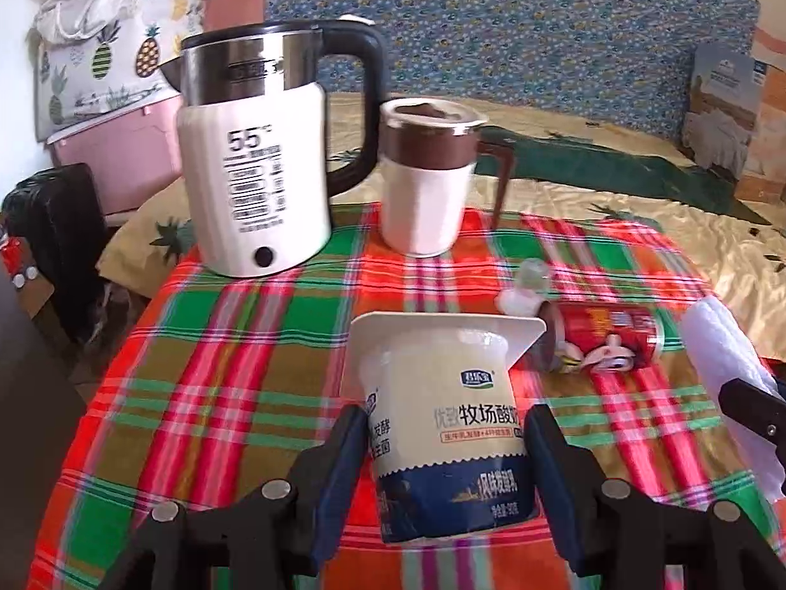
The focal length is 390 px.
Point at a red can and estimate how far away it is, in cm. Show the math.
Location: (588, 336)
Opposite edges: (595, 371), (598, 303)
Size in the image = sqrt((598 - 595)^2 + (371 - 303)^2) = 68 px
Real size: about 4.6 cm
Depth = focal length * real size / size in the image = 390 * 4.6 / 68 = 26.4 cm
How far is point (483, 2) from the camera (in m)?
1.047
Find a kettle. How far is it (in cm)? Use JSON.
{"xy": [252, 122], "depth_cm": 24.4}
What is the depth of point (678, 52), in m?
1.088
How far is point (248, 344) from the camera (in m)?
0.260
